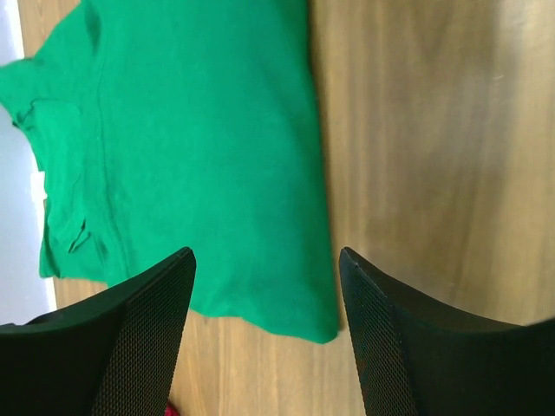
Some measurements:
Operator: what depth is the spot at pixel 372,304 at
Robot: 3.8 inches
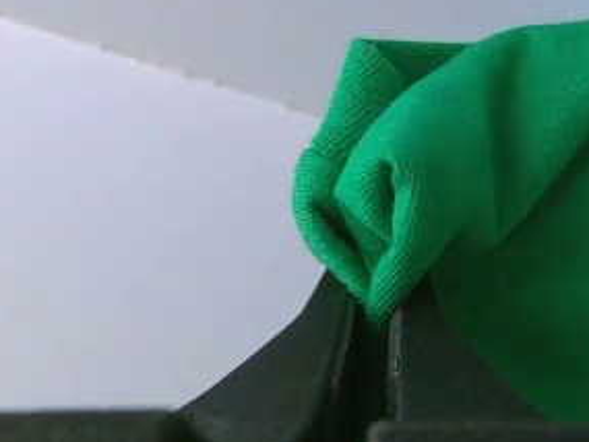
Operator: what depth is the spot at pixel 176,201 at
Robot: 20.5 inches
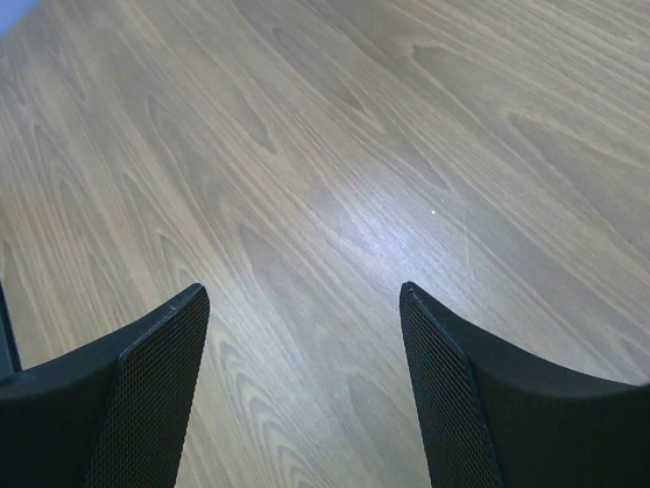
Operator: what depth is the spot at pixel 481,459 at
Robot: 3.0 inches
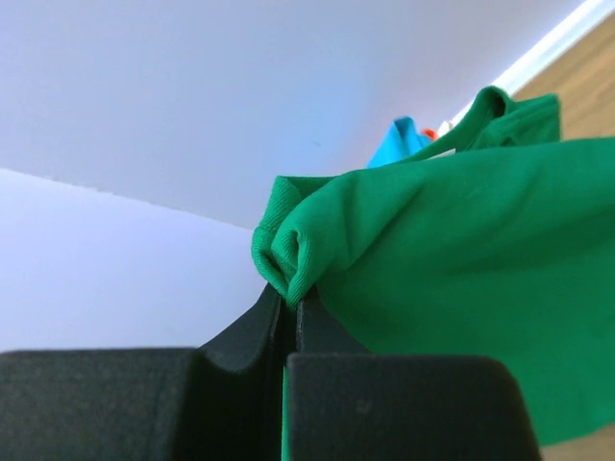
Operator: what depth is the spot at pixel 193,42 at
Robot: 14.8 inches
